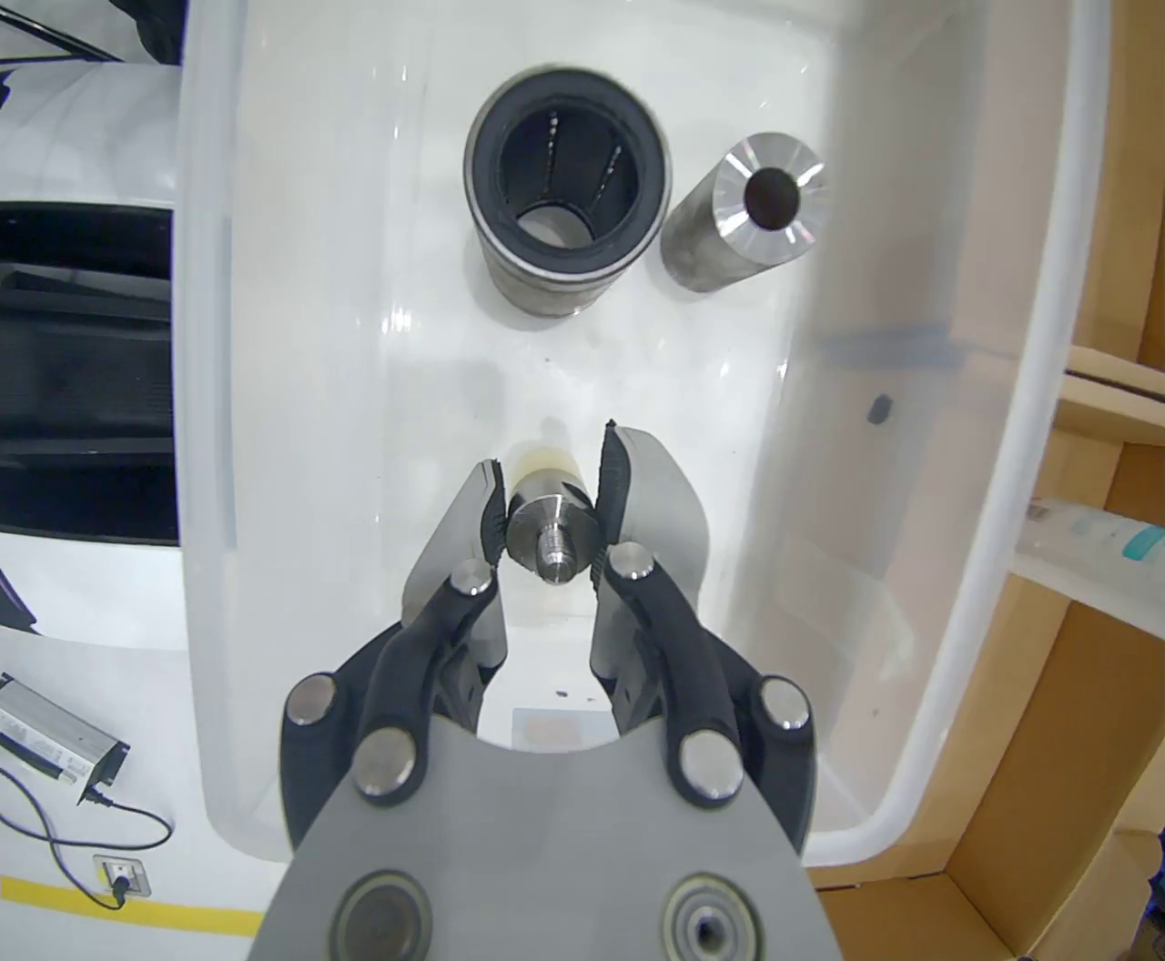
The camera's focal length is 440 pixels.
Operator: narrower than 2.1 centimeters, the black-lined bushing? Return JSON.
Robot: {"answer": false}
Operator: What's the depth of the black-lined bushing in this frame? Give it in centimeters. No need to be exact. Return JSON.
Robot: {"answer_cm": 12}
